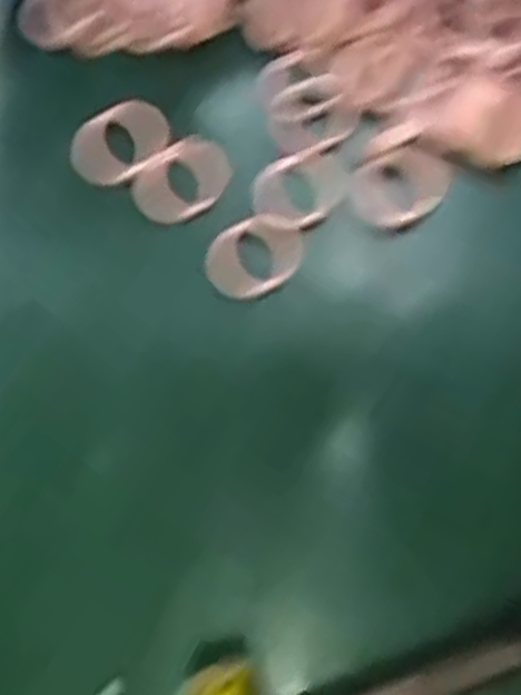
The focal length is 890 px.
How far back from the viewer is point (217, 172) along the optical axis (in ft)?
1.111

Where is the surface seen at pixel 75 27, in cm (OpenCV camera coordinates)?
(-7.2, -12.5, 33.4)

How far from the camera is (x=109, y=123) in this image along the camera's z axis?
33.6cm

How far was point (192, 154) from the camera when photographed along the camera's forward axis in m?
0.336

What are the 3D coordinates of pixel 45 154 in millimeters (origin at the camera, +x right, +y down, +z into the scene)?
(-82, -74, 334)

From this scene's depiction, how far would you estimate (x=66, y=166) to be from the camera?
1.103 feet

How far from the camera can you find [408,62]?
0.332 m

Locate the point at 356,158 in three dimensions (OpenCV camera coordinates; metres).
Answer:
(0.036, -0.072, 0.330)

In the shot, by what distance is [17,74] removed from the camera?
1.170ft

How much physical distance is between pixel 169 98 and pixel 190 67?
0.66 inches

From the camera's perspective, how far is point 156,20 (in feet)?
1.086

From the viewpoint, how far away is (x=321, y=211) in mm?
330

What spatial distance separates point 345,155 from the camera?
1.082 ft

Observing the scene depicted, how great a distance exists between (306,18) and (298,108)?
35 mm
